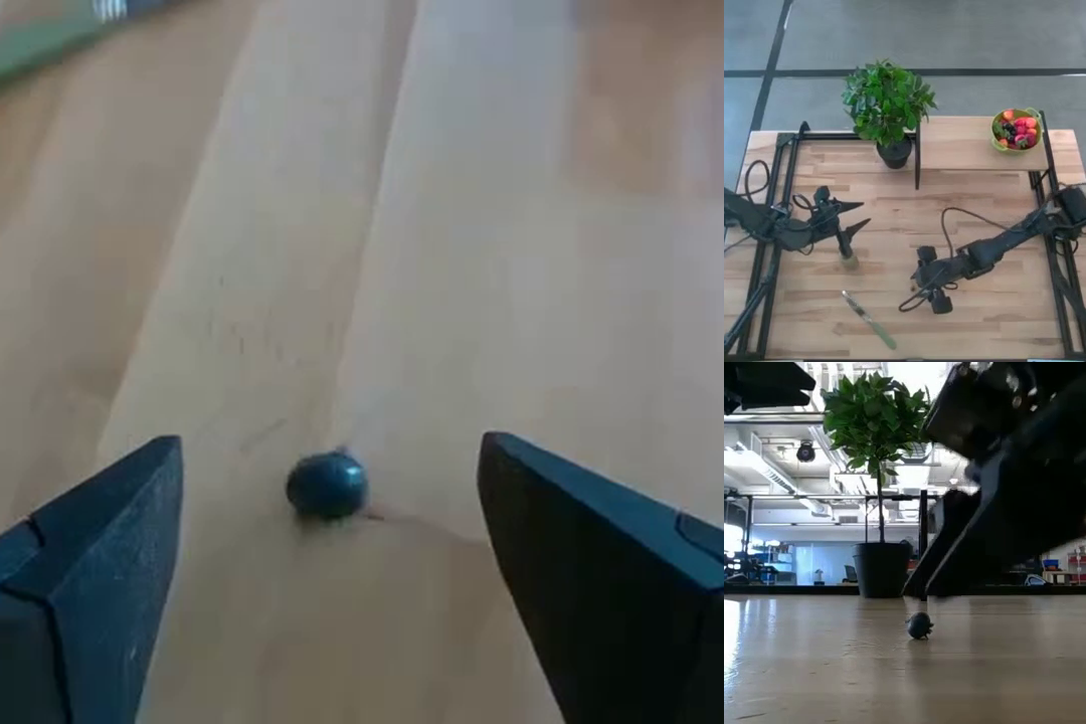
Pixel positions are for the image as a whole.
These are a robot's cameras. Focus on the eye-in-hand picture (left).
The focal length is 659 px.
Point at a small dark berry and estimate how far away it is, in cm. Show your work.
Location: (326, 483)
Edges: (286, 490), (366, 480)
Span in the image = √((366 - 286)² + (490 - 480)²) = 81 px
True span ≈ 1.6 cm
Distance from the camera = focal length · true span / span in the image = 659 · 1.6 / 81 = 13.0 cm
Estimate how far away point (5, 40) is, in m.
0.188
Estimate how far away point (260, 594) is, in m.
0.124
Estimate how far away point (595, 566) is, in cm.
7.4
